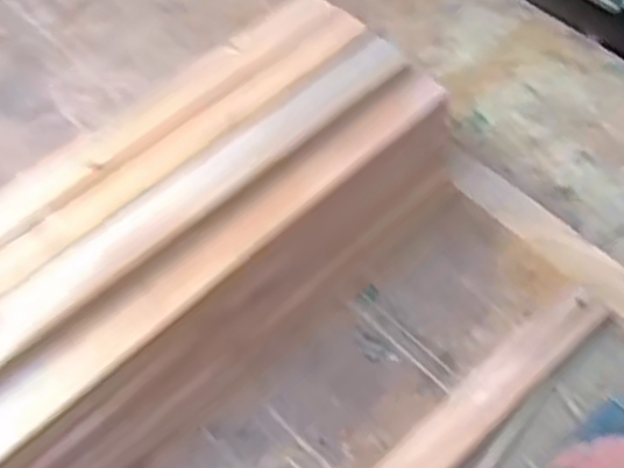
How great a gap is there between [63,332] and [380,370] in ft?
0.86

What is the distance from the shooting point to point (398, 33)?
953mm

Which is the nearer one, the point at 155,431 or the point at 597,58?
the point at 155,431

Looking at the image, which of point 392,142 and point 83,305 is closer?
point 83,305

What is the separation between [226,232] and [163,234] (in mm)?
50

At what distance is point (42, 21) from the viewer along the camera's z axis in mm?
988

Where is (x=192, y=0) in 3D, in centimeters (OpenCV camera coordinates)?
(-13.9, -27.3, 99.9)

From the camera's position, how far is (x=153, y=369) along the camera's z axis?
2.168ft

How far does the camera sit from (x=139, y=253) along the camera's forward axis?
2.154ft

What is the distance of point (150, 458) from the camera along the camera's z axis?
665 millimetres

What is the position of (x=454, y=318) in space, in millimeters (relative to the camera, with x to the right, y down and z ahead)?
(126, 75, 742)

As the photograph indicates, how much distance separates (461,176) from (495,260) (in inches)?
3.46

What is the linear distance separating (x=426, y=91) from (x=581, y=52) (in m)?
0.28

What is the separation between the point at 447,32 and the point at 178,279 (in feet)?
1.56

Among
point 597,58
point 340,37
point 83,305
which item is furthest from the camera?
point 597,58

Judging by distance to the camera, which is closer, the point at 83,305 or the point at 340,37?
the point at 83,305

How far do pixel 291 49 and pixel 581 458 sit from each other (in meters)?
0.40

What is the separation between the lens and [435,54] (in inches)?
36.85

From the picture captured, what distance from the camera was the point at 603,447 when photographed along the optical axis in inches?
22.91

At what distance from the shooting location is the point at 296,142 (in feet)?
2.29

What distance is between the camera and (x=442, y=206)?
30.66 inches

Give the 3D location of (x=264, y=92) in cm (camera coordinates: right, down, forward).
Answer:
(-3.8, -11.5, 69.0)

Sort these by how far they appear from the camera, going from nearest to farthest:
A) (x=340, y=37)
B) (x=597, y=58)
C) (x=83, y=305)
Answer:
(x=83, y=305) < (x=340, y=37) < (x=597, y=58)
